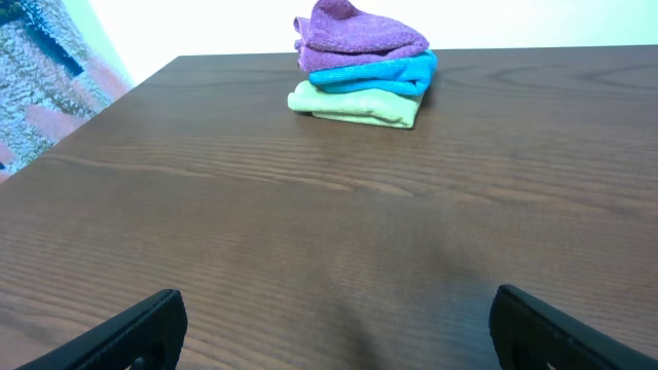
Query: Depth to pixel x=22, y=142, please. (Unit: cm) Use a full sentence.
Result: Seen from the camera, pixel x=22, y=142 lies at a depth of 63.0 cm.
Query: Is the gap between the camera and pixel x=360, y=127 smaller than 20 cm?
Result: No.
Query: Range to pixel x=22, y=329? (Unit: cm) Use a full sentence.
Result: From the lens, pixel x=22, y=329 is about 26.4 cm away.
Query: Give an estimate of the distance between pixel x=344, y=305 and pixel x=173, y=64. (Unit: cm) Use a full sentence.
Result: In the real scene, pixel x=344, y=305 and pixel x=173, y=64 are separated by 61.3 cm, point to point.
